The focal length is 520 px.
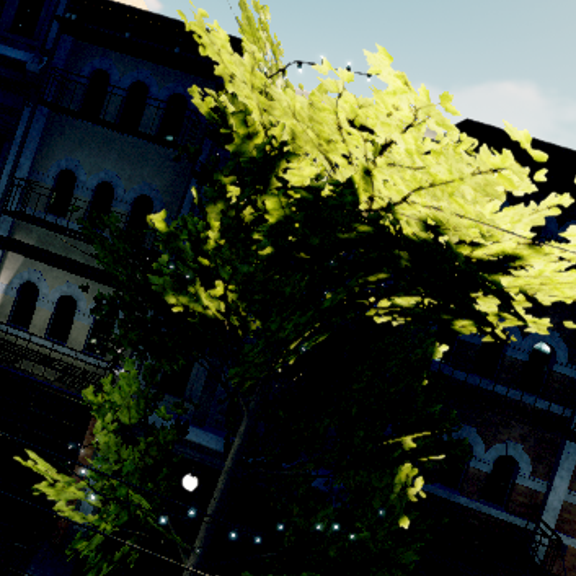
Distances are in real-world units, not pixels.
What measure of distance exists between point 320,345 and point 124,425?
363 cm

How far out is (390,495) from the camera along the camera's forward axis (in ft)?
21.2

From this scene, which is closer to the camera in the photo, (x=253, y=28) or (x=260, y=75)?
(x=260, y=75)

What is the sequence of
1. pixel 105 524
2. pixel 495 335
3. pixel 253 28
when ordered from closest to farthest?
pixel 495 335, pixel 105 524, pixel 253 28

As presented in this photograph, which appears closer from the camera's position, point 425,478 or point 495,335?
point 495,335

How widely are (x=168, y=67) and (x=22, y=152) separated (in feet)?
13.2

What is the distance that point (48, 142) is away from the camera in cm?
1129

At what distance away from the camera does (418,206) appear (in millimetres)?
4471

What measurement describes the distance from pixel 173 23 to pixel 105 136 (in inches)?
119

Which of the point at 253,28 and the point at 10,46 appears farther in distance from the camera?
the point at 10,46

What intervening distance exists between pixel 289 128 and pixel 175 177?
7.20 meters

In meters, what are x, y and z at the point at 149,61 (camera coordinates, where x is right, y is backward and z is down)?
(-3.23, -11.19, -5.29)

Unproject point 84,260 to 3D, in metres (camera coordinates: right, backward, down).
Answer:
(-4.81, -11.69, -0.65)

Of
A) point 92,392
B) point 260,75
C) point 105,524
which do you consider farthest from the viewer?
point 92,392

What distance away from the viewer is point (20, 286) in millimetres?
11703

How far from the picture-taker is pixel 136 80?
1125 centimetres

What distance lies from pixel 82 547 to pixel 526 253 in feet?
18.8

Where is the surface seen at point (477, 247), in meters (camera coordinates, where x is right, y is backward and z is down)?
(1.66, -5.08, -0.41)

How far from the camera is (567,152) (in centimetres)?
1164

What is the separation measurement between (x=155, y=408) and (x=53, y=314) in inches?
174

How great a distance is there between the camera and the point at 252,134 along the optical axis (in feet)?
17.7

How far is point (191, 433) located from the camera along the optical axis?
1175 cm

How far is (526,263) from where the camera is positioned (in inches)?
207
